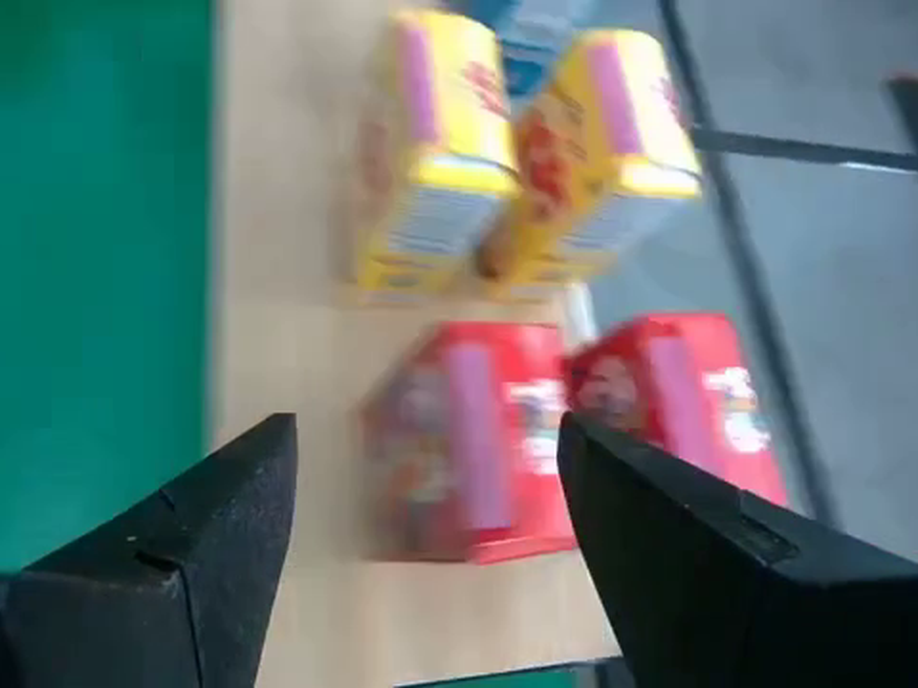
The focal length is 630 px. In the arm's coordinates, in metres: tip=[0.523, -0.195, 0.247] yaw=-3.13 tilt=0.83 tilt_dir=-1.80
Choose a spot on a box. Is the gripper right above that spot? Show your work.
Box: at (461, 413)
Where the gripper would land: (303, 555)
Offset right in the image ≈ 0.027 m
Offset up in the image ≈ 0.028 m
Image right, in the arm's axes = (cos(yaw), sin(yaw)) = (cos(-3.13), sin(-3.13)) = (-1.000, -0.012)
Image up, in the arm's axes = (-sin(yaw), cos(yaw)) = (0.012, -1.000)
Move = offset right * image right + offset up * image up = 0.027 * (-1.000, -0.012) + 0.028 * (0.012, -1.000) = (-0.027, -0.028) m
Target = tip + move = (0.523, -0.195) + (-0.027, -0.028) = (0.496, -0.223) m
Length of the move = sqrt((-0.027)^2 + (-0.028)^2) = 0.039 m
Lined up (within 0.02 m)? 0.039 >= 0.02, so no
